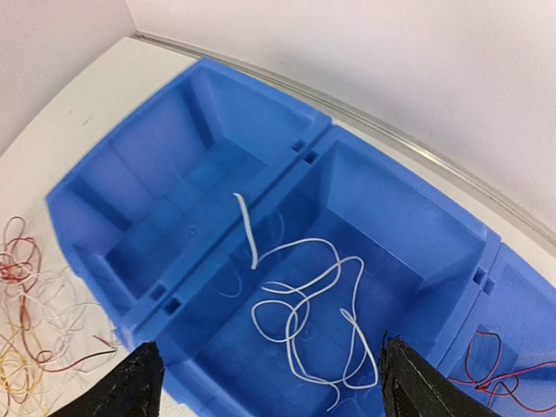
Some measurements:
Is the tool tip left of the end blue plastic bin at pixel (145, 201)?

no

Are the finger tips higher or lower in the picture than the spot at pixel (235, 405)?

higher

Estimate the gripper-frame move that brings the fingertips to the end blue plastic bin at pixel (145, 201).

13.6 cm to the left, then 4.2 cm down, then 22.1 cm forward

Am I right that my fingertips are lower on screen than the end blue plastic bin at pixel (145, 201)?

yes

